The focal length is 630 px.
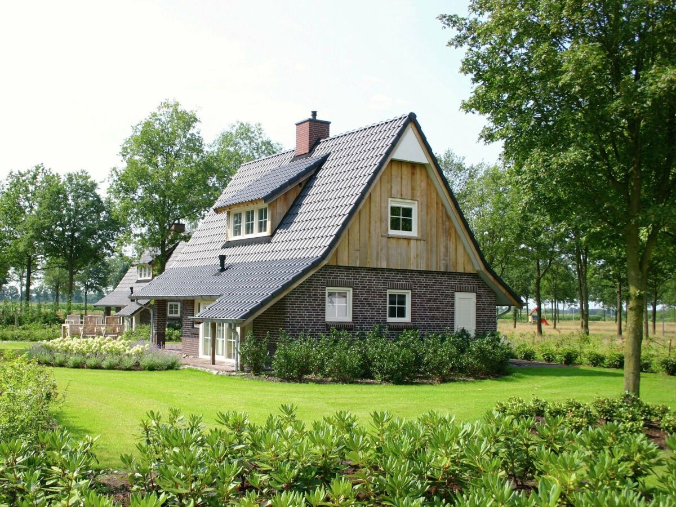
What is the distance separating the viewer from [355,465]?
6406 mm

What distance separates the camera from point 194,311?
22594 millimetres

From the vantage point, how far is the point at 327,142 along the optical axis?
24.1 metres

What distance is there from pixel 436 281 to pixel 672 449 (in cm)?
1489

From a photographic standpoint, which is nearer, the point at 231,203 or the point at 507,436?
the point at 507,436

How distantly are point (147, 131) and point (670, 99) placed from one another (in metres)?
35.9

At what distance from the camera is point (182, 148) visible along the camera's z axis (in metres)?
42.8

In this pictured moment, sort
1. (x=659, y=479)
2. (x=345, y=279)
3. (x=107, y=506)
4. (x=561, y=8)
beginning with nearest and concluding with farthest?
(x=107, y=506) → (x=659, y=479) → (x=561, y=8) → (x=345, y=279)

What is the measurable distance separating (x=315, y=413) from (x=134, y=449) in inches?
148

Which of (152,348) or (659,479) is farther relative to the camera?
(152,348)

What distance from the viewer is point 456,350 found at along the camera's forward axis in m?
17.8

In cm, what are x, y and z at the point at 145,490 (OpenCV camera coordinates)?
(-176, 217, 575)

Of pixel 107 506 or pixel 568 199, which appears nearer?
pixel 107 506

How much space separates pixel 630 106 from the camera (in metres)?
11.1

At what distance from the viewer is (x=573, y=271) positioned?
56.0 meters

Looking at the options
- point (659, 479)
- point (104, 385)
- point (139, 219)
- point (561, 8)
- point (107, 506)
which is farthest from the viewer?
point (139, 219)

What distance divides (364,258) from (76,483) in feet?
47.7

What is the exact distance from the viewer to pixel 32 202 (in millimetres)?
60531

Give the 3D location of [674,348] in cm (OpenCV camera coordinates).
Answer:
(1222, 347, 2277)

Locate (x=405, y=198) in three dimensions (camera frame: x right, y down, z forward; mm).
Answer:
(2207, -1804, 20391)

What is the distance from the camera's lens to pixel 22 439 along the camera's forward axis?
6.21 meters

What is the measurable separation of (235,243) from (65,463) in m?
18.1

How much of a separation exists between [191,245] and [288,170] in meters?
6.38
